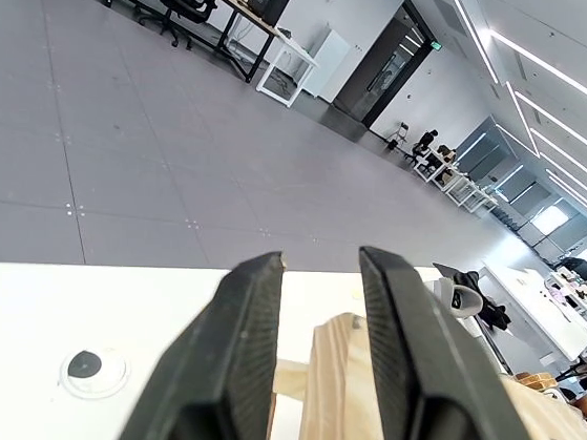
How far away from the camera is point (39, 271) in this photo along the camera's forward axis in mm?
383

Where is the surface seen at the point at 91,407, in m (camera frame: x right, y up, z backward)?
(-0.200, -0.187, -0.310)

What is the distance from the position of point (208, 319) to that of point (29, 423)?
342 mm

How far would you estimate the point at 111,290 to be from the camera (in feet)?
1.37

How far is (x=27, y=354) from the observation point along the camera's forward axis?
1.031 ft

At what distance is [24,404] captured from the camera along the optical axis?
283 millimetres

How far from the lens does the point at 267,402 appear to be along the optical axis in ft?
0.24

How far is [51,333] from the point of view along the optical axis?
1.119 feet

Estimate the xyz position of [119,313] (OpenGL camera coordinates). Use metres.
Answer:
(-0.218, -0.118, -0.399)

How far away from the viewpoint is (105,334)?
14.60 inches

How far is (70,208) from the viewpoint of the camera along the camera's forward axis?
4.592ft

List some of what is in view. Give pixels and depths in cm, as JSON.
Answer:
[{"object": "small round fitting", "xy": [91, 365], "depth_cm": 33.8}]

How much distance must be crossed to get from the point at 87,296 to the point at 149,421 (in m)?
0.41
